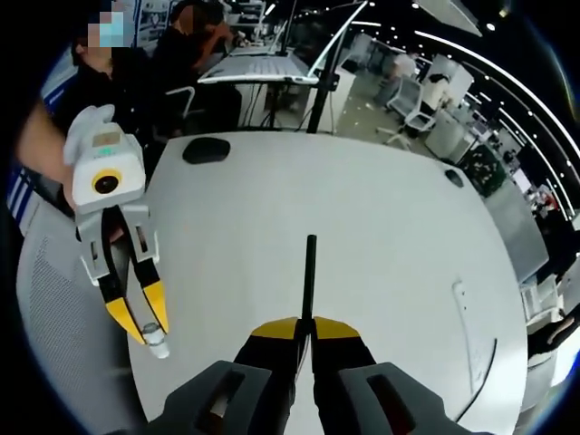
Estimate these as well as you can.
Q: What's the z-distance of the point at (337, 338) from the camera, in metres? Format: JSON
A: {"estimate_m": 0.076}
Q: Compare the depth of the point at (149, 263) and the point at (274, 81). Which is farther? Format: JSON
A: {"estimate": "point at (274, 81)"}
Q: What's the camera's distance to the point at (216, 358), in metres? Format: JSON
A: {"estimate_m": 0.170}
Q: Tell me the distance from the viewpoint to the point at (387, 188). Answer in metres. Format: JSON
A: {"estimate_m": 0.403}
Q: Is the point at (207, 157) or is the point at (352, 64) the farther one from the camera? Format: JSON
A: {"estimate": "point at (352, 64)"}
